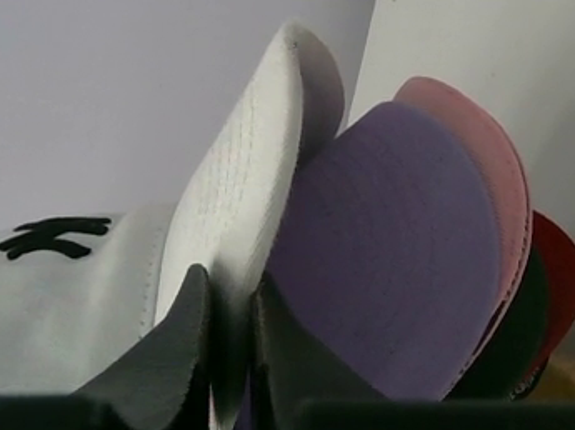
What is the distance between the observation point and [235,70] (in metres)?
0.655

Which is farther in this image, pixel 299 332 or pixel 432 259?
pixel 432 259

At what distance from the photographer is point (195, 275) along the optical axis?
138mm

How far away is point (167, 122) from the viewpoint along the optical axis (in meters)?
0.648

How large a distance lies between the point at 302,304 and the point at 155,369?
0.070 meters

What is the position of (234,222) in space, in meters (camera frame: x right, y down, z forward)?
(-0.012, 0.001, 0.139)

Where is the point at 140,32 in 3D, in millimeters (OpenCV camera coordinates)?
(-145, -180, 630)

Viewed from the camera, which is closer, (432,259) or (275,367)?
(275,367)

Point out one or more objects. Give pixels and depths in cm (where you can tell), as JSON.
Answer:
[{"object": "lavender hat", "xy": [380, 252], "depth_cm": 16.1}, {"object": "white cap", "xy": [22, 285]}]

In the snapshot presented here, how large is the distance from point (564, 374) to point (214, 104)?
1.526ft

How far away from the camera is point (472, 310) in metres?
0.155

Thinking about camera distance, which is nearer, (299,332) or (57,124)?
(299,332)

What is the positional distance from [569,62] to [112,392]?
32.0 centimetres

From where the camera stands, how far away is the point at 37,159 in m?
0.626

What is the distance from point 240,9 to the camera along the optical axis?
25.48 inches

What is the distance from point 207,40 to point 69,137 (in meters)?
0.167

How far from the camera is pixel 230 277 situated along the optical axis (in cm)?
13.3

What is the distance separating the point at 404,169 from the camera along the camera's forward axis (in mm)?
172
